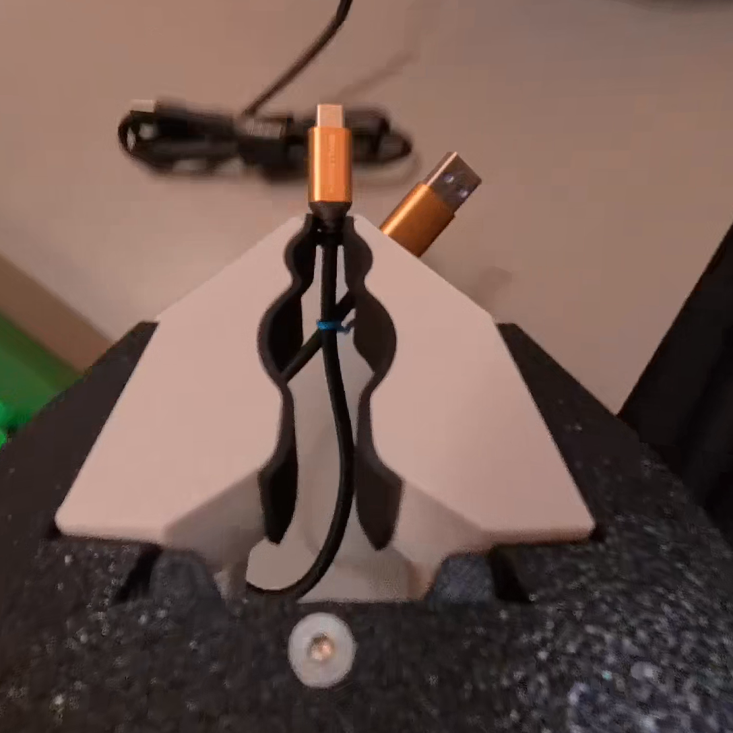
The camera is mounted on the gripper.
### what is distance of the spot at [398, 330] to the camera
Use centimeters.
About 9.6 centimeters.

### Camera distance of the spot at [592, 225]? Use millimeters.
About 241 millimeters.

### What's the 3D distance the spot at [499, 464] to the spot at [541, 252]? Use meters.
About 0.187 meters.

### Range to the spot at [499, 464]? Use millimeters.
About 77 millimeters.

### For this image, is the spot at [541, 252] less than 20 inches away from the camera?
Yes.

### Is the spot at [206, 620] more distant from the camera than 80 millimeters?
No.

